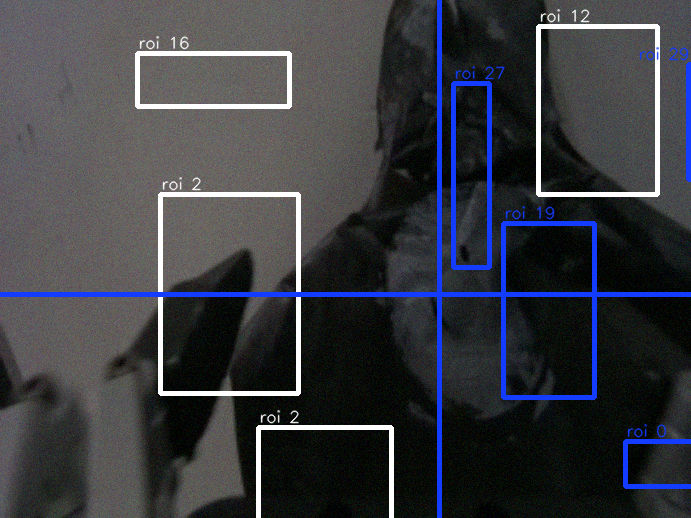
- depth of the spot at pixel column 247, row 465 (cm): 21.5
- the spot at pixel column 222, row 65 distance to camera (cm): 22.9
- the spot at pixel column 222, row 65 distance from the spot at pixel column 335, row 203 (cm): 10.3
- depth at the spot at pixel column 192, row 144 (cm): 25.9
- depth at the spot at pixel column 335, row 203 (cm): 21.1
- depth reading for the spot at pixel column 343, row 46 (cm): 18.7
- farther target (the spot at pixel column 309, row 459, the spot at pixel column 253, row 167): spot at pixel column 253, row 167
